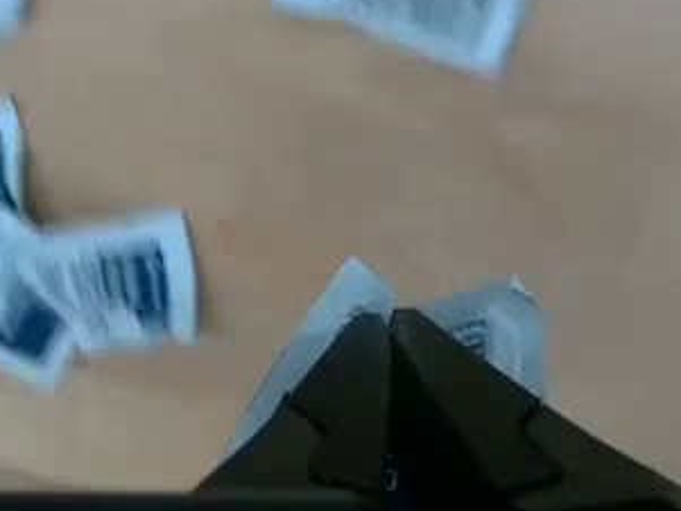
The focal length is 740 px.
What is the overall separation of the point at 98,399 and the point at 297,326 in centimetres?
7.1

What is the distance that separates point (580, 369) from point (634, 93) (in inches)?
3.06

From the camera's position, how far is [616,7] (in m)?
0.180

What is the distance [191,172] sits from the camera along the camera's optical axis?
0.205m

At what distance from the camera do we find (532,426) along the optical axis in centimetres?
7.1

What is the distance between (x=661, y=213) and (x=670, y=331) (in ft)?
0.111

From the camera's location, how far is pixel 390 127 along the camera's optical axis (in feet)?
0.639

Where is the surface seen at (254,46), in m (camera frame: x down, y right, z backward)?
(-0.055, -0.023, -0.191)

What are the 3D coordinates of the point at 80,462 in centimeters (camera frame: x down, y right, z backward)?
(6.8, -8.5, -24.1)

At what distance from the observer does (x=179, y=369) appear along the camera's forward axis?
22.6 cm

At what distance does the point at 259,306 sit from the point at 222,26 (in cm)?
8.0

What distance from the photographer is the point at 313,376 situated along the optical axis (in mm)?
82

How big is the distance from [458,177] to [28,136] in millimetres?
122

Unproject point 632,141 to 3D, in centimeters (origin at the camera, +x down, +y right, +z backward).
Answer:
(-2.9, 7.4, -19.0)

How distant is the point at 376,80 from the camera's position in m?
0.191

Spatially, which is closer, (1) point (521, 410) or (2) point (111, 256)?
(1) point (521, 410)

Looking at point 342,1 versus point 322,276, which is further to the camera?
point 322,276

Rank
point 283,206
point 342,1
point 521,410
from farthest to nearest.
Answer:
point 283,206
point 342,1
point 521,410

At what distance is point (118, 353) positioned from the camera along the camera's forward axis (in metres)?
0.226

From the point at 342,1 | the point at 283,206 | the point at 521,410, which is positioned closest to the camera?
the point at 521,410

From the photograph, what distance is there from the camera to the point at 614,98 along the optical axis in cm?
18.7

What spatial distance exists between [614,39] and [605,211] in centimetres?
4.4
